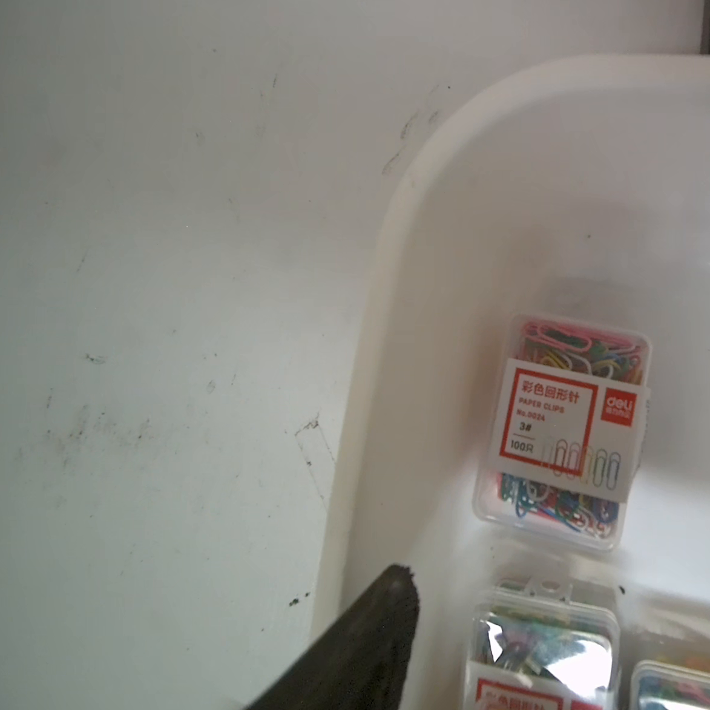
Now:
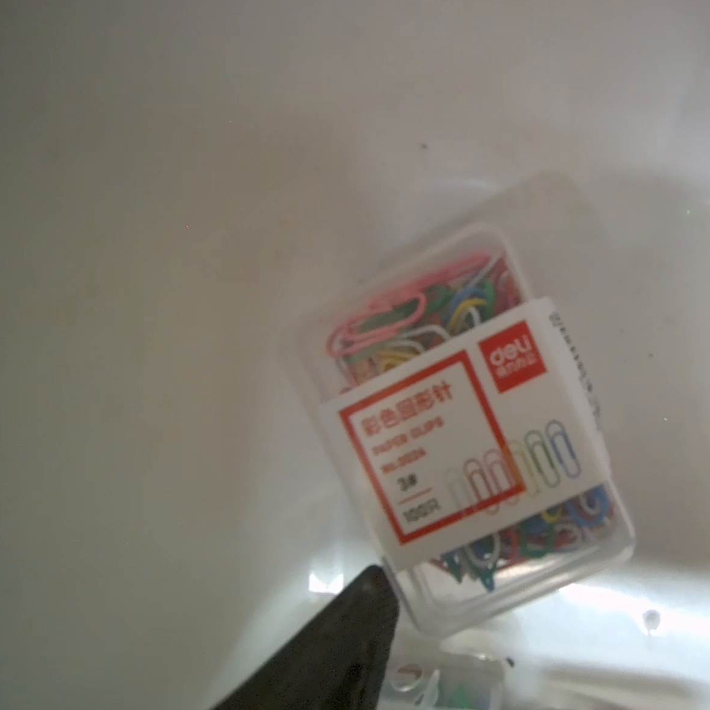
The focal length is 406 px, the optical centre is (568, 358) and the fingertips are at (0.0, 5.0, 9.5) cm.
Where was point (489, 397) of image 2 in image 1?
[594, 417]
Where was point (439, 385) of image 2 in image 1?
[574, 393]
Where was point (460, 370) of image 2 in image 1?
[589, 394]
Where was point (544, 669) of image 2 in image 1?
[646, 598]
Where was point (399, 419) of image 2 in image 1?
[543, 394]
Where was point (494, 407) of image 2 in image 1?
[593, 424]
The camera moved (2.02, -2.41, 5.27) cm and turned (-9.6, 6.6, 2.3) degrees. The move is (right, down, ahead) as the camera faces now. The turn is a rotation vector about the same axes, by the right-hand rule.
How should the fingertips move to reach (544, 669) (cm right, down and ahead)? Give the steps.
Match in image 1: (646, 598)
Lens distortion: small
Without the rotation = (646, 598) rotated by (9.6, -6.6, -2.3) degrees = (602, 509)
Parallax in y = 509 − 669 = -160 px
Pixels from centre = 509 − 358 = 151 px
Depth = (focal length × move down − pixels from centre × move ahead) / parallax = (406 × (-2.41) − 151 × 5.27) / (-160) = (-978.46 − 795.77) / (-160) = -1774.23 / (-160) = 11.1 cm
Right of the camera ≈ -0.7 cm
Down from the camera ≈ 8.0 cm
From the fingertips = (right, down, depth) − fingertips = (-0.7, 8.0, 11.1) − (0.0, 5.0, 9.5) = (-0.7, 3.0, 1.6) cm
If I closed now, would that point be between the fingertips? no
